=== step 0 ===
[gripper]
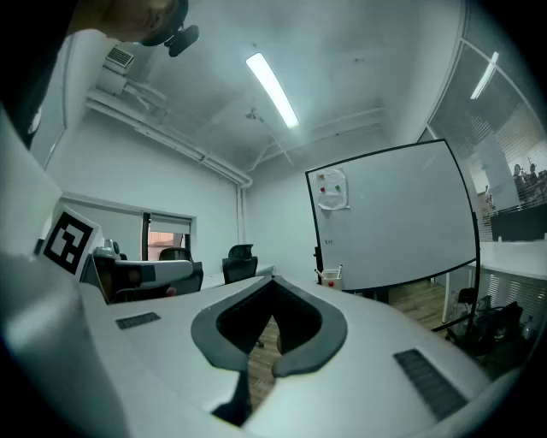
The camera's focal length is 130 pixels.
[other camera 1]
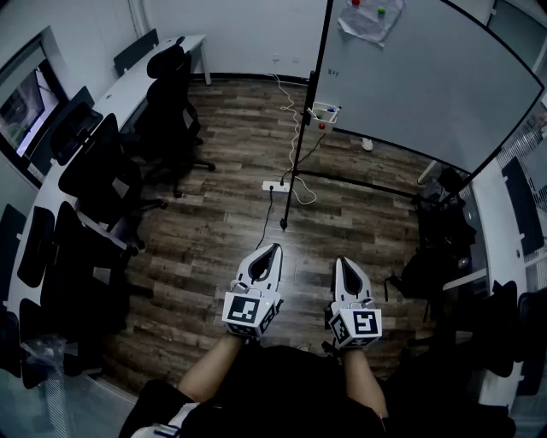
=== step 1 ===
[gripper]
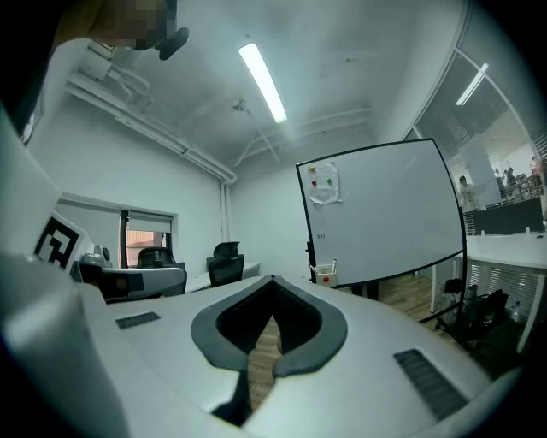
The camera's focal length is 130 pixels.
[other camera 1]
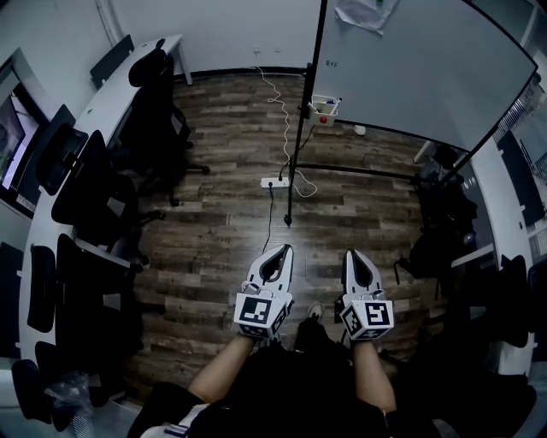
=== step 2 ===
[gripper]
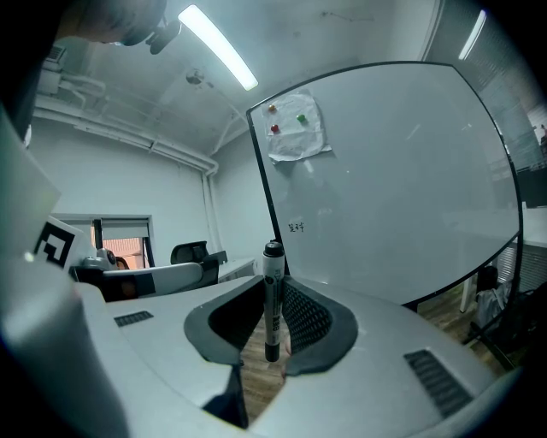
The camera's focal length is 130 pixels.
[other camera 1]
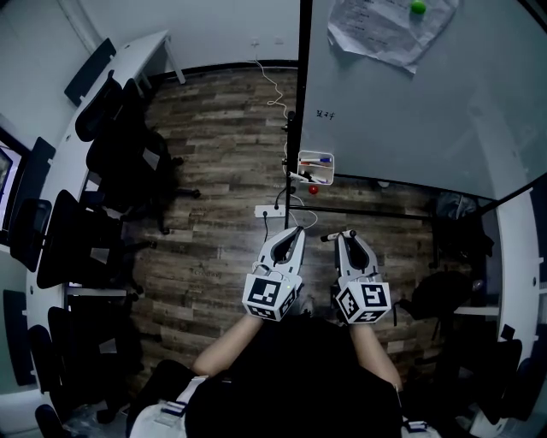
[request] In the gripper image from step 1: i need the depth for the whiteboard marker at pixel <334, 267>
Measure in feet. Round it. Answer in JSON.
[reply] {"result_ft": 2}
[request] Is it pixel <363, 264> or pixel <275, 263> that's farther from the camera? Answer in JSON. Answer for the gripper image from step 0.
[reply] {"result": "pixel <275, 263>"}
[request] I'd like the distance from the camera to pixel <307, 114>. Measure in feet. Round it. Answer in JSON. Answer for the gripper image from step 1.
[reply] {"result_ft": 7}
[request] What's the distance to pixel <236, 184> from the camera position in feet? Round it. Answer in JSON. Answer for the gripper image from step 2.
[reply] {"result_ft": 9}
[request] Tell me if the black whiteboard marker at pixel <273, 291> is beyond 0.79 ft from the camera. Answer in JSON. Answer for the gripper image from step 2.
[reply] {"result": false}
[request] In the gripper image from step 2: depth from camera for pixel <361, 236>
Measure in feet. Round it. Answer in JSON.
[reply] {"result_ft": 1}
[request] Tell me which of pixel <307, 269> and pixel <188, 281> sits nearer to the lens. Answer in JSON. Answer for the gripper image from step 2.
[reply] {"result": "pixel <188, 281>"}
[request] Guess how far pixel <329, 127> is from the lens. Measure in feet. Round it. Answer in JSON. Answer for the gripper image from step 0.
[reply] {"result_ft": 8}
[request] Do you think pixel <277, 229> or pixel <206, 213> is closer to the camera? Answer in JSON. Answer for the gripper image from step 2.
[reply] {"result": "pixel <277, 229>"}
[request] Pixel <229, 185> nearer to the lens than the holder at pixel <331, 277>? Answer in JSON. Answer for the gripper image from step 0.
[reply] {"result": false}
